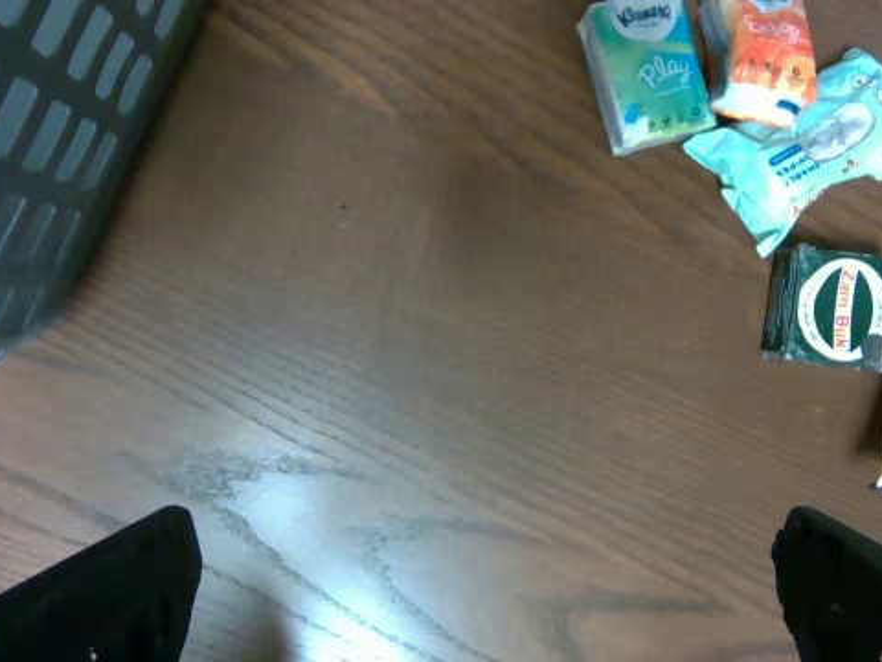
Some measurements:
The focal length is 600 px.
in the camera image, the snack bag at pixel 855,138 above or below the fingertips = Above.
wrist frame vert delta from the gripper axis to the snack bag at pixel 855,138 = 2.7 cm up.
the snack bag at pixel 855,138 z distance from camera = 30.5 cm.
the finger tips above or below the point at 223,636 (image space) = Above.
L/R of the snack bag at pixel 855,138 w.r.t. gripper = Right.
